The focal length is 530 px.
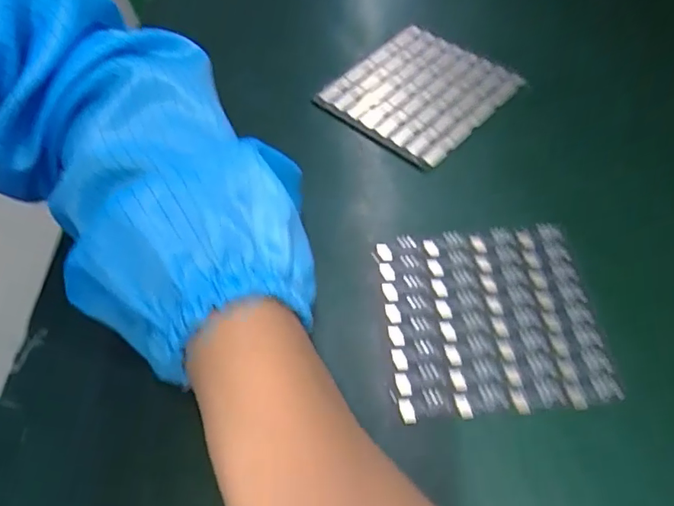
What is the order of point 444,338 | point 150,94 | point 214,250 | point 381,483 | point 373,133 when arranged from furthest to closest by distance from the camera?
point 373,133 → point 444,338 → point 150,94 → point 214,250 → point 381,483

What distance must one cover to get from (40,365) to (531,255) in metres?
0.253

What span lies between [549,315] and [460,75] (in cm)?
17.0

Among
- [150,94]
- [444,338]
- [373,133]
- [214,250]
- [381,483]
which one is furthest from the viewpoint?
[373,133]

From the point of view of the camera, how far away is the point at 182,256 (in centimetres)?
18.0

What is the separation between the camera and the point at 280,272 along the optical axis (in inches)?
7.84

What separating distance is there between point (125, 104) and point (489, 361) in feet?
0.650

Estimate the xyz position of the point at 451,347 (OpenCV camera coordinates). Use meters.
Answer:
(0.054, 0.044, 0.250)

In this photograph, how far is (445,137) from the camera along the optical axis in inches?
12.71

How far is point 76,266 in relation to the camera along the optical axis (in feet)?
0.629

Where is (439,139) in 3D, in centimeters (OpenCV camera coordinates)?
(6.2, -6.9, 32.2)

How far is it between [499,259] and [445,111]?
0.109 meters

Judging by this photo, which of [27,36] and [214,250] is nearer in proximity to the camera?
[214,250]

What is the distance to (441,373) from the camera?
246 millimetres

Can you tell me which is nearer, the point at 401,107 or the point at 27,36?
the point at 27,36

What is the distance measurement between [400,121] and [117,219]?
20.0 cm

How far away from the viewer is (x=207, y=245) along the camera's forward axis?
0.183 metres

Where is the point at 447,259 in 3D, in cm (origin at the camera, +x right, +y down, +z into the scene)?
(5.8, 0.3, 27.8)

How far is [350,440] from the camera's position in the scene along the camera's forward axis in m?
0.166

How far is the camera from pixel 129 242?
18.1 centimetres

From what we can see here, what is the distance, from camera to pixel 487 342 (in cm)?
25.2

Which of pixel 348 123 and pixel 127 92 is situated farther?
pixel 348 123

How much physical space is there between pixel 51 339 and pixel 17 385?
1.00 inches
